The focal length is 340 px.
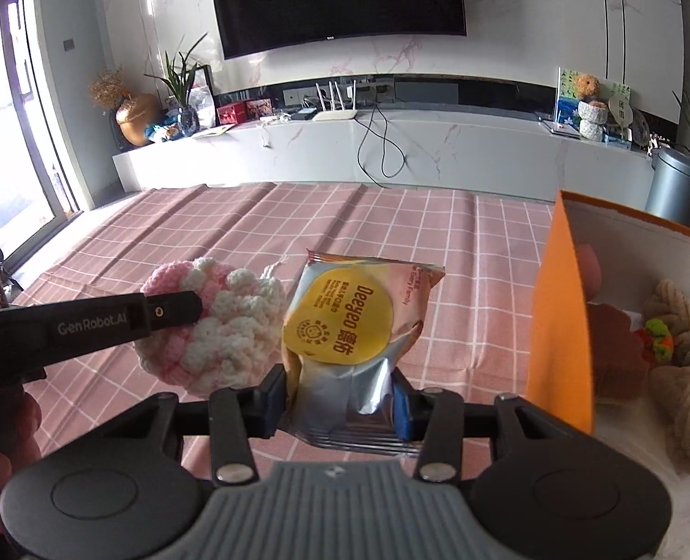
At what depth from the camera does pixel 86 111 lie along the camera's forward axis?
1675 millimetres

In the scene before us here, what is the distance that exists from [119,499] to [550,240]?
1.053 feet

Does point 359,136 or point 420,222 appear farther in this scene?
point 359,136

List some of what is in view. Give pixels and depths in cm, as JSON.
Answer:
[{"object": "orange box", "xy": [559, 323], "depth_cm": 18.3}]

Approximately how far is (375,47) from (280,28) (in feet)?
1.50

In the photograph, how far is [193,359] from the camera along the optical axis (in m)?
0.16

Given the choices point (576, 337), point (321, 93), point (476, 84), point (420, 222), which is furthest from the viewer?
point (321, 93)

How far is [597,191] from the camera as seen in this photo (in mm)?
1173

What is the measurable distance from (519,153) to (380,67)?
2.470 feet

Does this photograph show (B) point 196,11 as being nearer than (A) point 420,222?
No

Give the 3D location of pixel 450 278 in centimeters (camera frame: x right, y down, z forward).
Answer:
(11.0, -0.2, 35.0)

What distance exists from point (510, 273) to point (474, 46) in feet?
4.58

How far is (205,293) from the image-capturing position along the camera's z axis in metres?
0.19

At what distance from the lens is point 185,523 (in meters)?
0.04

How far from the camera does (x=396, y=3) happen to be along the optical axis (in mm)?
1094

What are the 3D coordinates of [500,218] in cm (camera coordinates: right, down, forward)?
(21.4, -8.5, 43.7)

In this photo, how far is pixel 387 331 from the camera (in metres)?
0.13

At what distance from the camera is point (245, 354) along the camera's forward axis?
0.18 meters
